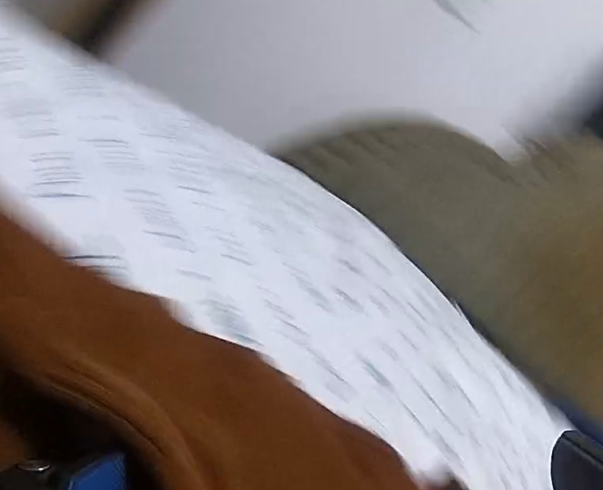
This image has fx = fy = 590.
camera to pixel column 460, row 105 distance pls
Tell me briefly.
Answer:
The camera is 4.2 feet from pixel column 460, row 105.
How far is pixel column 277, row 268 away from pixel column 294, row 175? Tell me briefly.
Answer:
roughly 1.1 feet
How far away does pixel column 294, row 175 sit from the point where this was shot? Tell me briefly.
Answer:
About 2.5 feet from the camera.
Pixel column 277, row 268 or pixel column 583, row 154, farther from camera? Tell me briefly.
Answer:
Farther: pixel column 583, row 154
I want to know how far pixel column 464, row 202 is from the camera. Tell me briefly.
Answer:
Roughly 4.3 feet.
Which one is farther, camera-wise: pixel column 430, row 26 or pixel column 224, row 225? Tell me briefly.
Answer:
Pixel column 430, row 26 is further.
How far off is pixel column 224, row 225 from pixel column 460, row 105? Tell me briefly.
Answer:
Looks like 3.3 feet.
